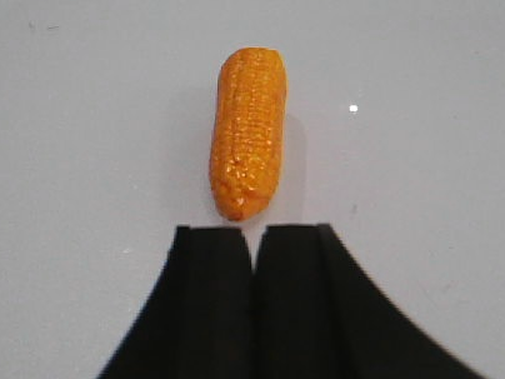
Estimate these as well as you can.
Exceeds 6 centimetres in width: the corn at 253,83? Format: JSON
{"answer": false}
